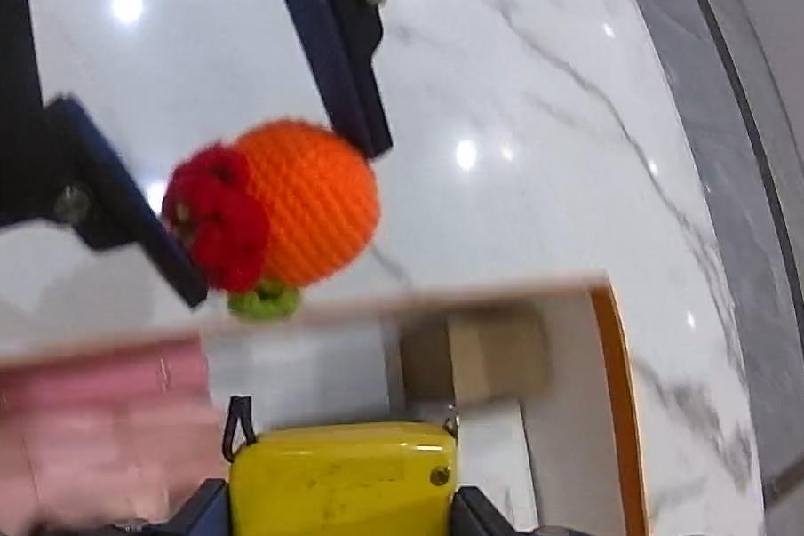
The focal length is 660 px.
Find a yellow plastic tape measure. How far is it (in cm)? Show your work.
Position in the image: (343, 525)
Opposite edges: (233, 533), (448, 520)
Apparent size = √((448 - 233)² + (533 - 520)²) = 215 px
Actual size ≈ 4.1 cm
Distance = focal length · actual size / apparent size = 660 · 4.1 / 215 = 12.6 cm
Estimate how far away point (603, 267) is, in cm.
46.1
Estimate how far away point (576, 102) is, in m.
0.479
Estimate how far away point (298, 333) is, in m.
0.395
